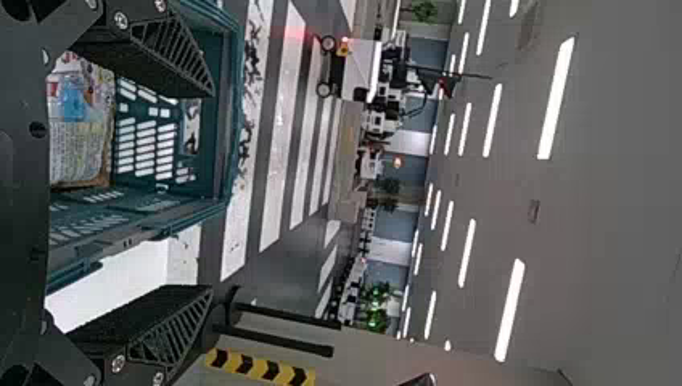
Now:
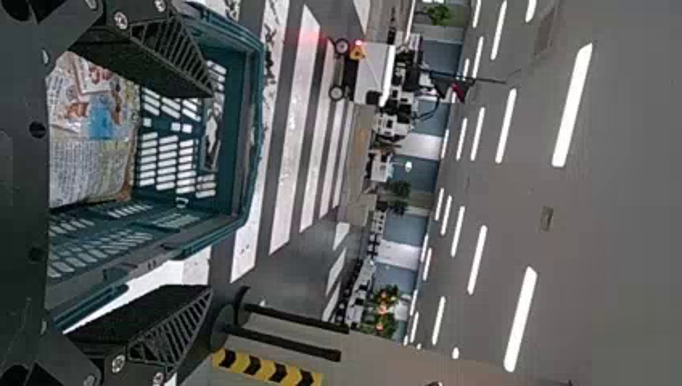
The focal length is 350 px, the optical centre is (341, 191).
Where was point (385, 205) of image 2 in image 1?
[375, 202]
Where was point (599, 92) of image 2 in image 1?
[581, 85]
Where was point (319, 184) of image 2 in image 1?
[308, 181]
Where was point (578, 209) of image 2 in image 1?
[563, 200]
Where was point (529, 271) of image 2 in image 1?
[518, 262]
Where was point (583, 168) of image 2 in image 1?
[567, 159]
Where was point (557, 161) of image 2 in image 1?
[542, 154]
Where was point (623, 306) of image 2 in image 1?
[608, 293]
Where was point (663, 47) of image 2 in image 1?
[641, 39]
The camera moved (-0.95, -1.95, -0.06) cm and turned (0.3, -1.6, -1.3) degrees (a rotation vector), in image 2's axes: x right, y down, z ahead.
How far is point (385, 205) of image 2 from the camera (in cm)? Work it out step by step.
In image 1: (375, 202)
Lens distortion: small
Corrected for the turn = (375, 202) rotated by (-0.3, 1.6, 1.3) degrees = (385, 205)
Disparity in x = 385 − 385 = 0 px, too small to triangulate
Depth ≈ 1462.5 cm
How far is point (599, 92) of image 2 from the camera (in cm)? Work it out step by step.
In image 1: (581, 85)
Lens distortion: small
Corrected for the turn = (581, 85) rotated by (-0.3, 1.6, 1.3) degrees = (598, 91)
Disparity in x = 598 − 599 = -1 px, too small to triangulate
Depth ≈ 314.5 cm
